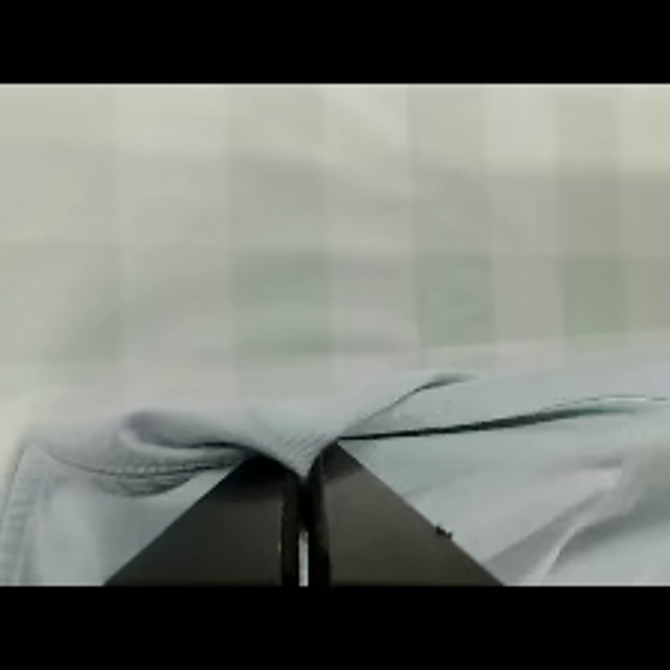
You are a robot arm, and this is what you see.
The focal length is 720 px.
the surface at x=85, y=381 camera range (meters) = 0.236
the surface at x=650, y=300 observed depth (meters) = 0.350
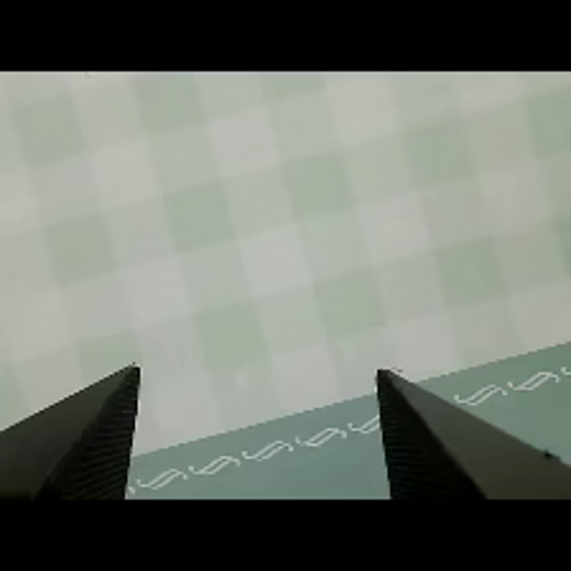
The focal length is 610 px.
the surface at x=200, y=187 camera range (meters) = 0.390
the surface at x=146, y=235 observed depth (meters) = 0.391
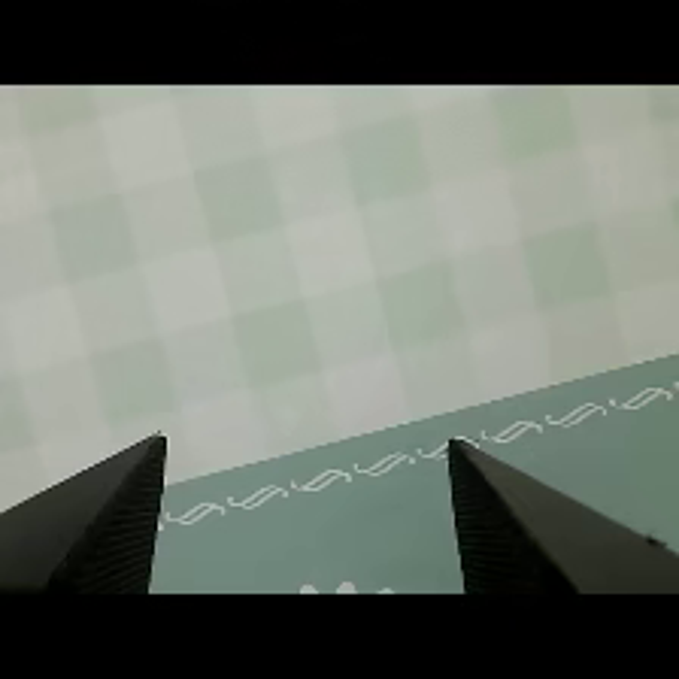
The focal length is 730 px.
the surface at x=635, y=325 camera range (meters) = 0.383
the surface at x=56, y=268 observed depth (meters) = 0.384
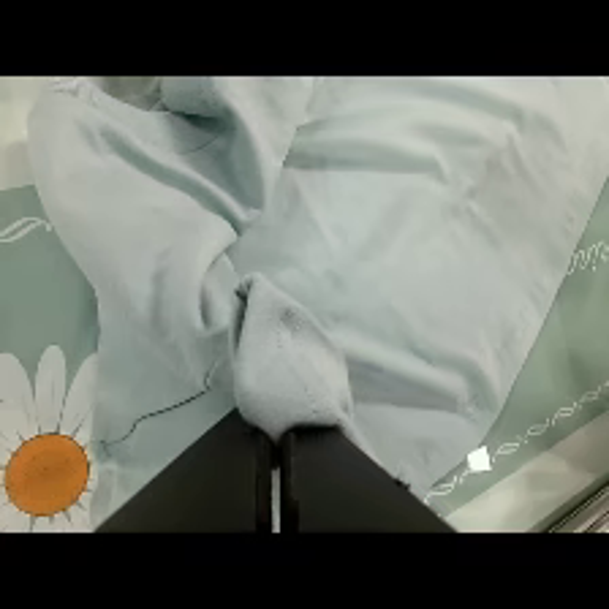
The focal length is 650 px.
the surface at x=384, y=188 camera range (meters) = 0.422
the surface at x=333, y=213 observed depth (meters) = 0.398
